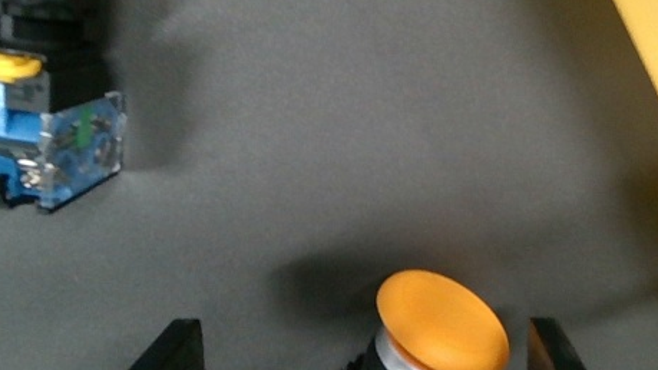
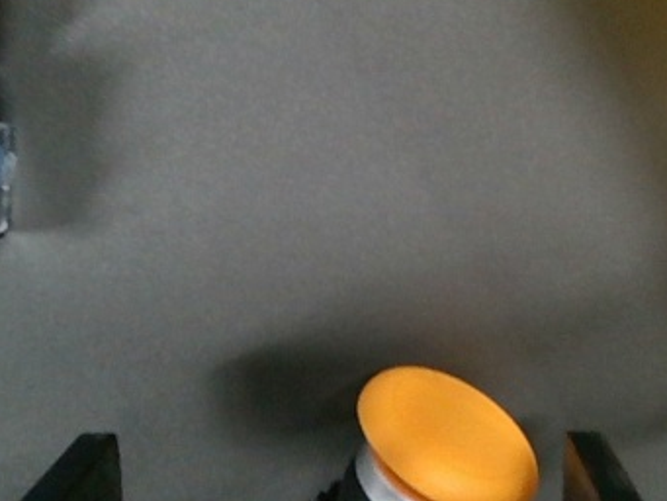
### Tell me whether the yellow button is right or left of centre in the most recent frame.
right

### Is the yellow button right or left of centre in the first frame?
right

